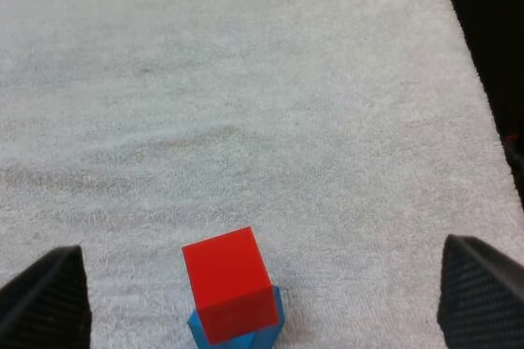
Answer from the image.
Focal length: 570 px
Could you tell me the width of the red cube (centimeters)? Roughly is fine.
4 centimetres

